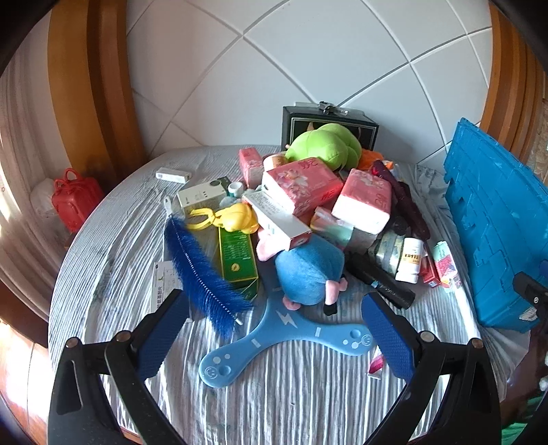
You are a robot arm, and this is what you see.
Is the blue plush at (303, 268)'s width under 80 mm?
No
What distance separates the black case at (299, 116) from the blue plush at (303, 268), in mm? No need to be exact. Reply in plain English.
Roughly 394 mm.
